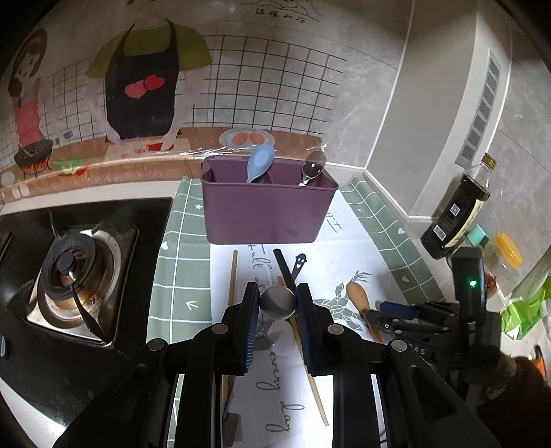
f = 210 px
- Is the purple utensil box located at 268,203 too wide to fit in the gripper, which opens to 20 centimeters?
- no
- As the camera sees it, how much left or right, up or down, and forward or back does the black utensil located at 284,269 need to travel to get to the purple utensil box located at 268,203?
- left: 2.3 centimeters, up: 9.2 centimeters and back: 2.5 centimeters
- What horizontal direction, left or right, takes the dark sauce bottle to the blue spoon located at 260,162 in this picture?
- left
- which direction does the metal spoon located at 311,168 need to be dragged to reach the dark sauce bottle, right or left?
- right
